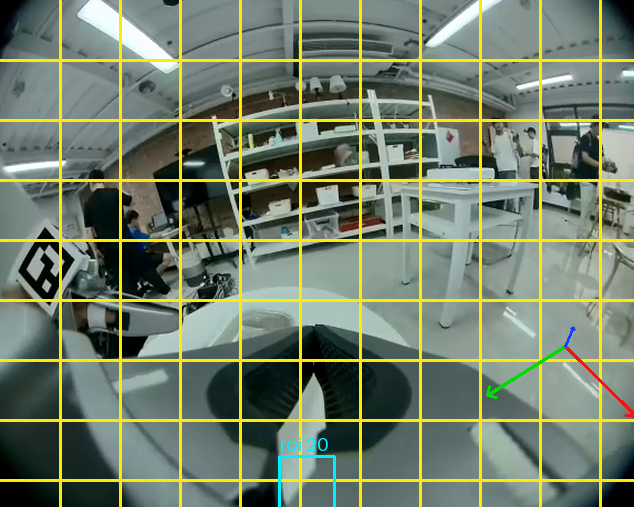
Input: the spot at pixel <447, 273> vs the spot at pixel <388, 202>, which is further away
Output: The spot at pixel <388, 202>.
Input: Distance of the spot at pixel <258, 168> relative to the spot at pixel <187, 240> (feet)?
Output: 5.5 ft.
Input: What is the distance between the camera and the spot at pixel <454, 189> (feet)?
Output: 1.8 ft.
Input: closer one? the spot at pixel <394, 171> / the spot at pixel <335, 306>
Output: The spot at pixel <335, 306>.
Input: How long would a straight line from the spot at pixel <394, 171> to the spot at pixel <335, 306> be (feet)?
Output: 9.2 ft.
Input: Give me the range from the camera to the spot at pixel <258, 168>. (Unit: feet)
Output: 7.4 ft.
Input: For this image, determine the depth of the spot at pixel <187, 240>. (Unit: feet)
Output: 7.8 ft.
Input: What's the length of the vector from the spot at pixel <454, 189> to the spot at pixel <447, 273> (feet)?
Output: 3.2 ft.
